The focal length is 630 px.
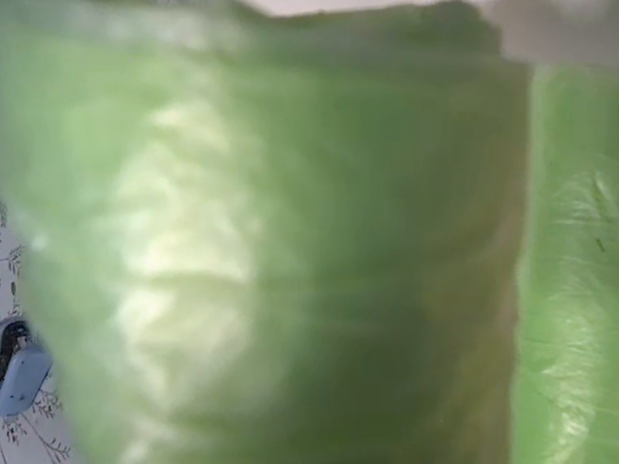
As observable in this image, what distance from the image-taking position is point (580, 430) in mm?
191

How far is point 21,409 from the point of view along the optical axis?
0.463 meters

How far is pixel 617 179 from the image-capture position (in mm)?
183

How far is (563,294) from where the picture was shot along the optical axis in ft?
0.631

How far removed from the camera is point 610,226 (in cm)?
18.4

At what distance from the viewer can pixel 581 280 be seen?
0.189 meters

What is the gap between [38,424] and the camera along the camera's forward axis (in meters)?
0.462

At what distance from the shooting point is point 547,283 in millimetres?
196
